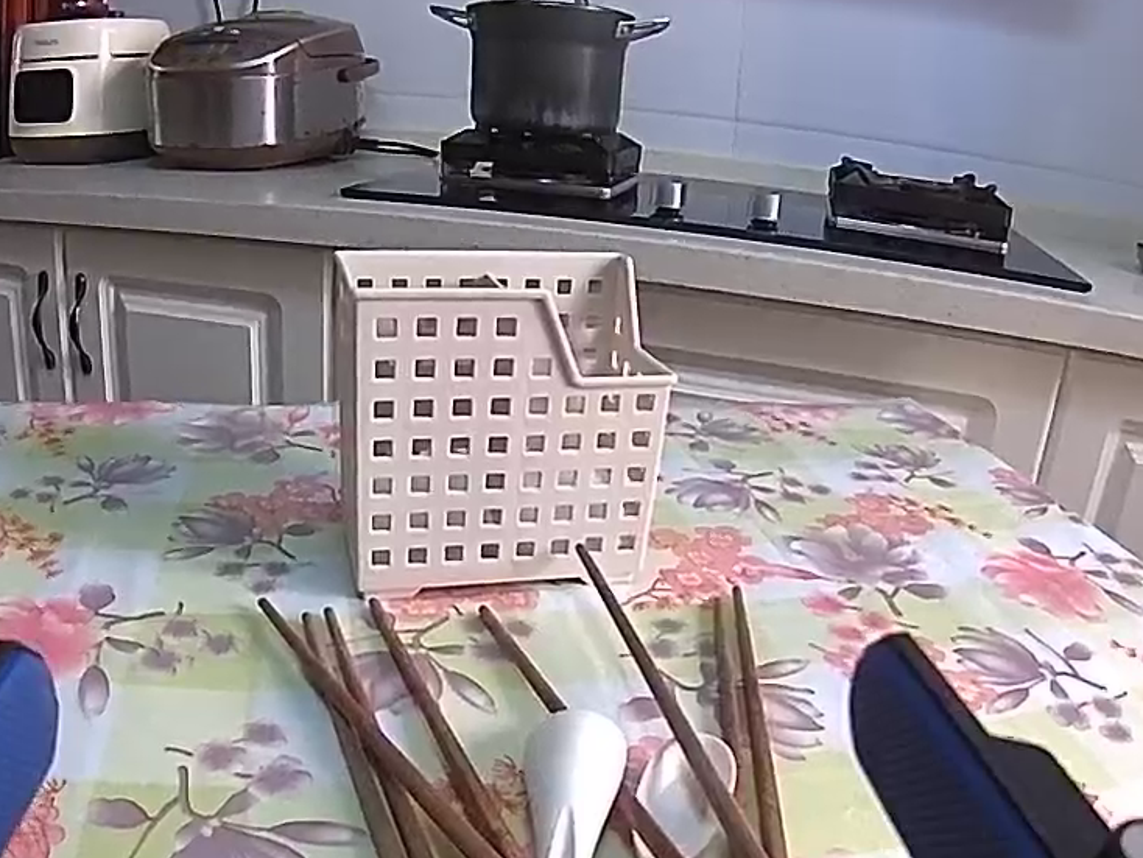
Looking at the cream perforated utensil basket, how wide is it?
0.148 m

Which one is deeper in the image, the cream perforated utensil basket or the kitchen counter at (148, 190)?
the kitchen counter

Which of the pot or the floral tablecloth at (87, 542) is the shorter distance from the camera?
the floral tablecloth

